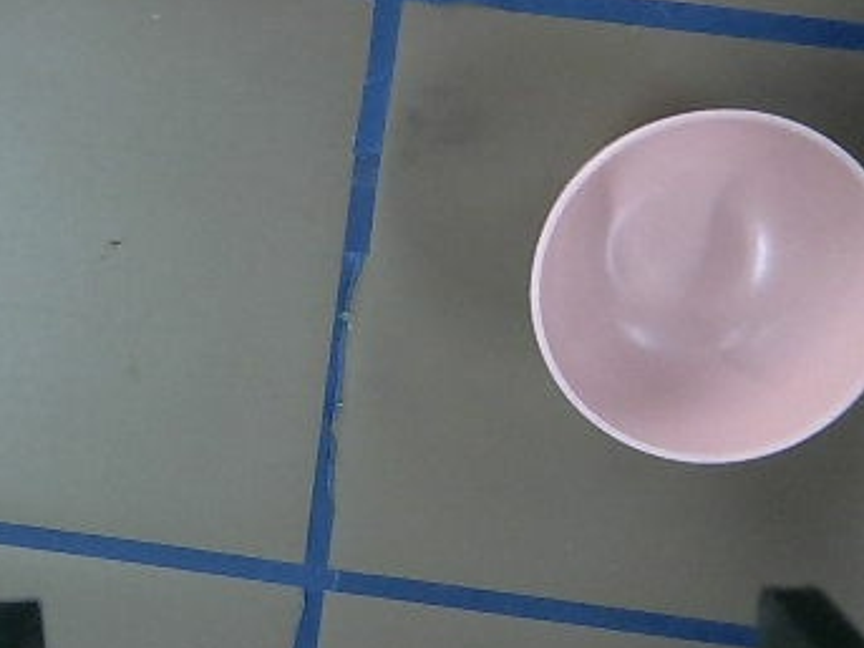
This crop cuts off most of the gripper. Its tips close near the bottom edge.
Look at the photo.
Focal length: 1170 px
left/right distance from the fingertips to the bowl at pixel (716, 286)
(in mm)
right by 137 mm
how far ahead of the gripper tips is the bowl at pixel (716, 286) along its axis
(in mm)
around 276 mm
